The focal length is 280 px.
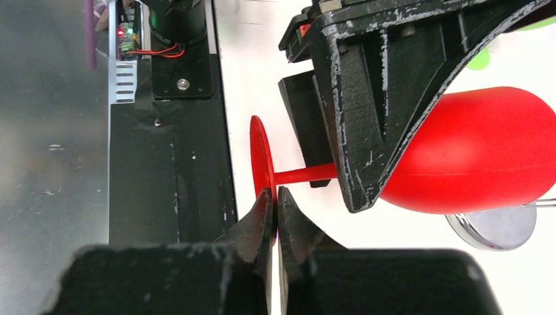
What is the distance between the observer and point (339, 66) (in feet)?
0.367

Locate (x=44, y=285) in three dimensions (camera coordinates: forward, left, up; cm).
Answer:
(26.0, 21.7, -11.7)

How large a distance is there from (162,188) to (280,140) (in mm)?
148

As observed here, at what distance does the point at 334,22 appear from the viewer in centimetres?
10.7

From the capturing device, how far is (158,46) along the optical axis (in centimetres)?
34.9

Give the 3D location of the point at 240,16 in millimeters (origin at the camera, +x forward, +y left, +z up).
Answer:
(397, 53, 202)

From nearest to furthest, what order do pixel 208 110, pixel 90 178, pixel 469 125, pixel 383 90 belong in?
pixel 383 90 < pixel 469 125 < pixel 90 178 < pixel 208 110

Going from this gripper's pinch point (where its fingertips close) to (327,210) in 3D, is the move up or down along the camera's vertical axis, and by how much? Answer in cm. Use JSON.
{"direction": "down", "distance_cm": 4.4}

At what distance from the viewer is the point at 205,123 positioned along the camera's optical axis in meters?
0.341

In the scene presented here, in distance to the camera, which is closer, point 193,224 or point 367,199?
point 367,199

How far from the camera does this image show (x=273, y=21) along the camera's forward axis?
40.8 cm

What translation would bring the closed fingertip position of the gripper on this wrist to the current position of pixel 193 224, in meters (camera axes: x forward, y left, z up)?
(0.156, 0.091, -0.052)

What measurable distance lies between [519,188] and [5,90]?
1.486ft

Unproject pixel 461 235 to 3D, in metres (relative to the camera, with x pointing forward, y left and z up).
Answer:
(0.376, -0.245, -0.102)

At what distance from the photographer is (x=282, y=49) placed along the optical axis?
0.580 ft

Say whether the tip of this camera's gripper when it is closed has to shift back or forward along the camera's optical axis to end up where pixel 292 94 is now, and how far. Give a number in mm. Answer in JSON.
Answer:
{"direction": "forward", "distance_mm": 43}

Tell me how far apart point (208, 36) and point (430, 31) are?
319 millimetres

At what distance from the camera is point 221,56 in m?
0.372

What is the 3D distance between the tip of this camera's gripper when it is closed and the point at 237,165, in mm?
191

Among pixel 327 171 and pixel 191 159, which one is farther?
pixel 191 159

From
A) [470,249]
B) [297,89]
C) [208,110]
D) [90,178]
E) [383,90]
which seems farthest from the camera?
[470,249]

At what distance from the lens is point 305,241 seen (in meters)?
0.080

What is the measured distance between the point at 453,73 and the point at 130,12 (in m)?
0.379

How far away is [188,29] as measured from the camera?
332mm

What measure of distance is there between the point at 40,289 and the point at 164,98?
0.223m
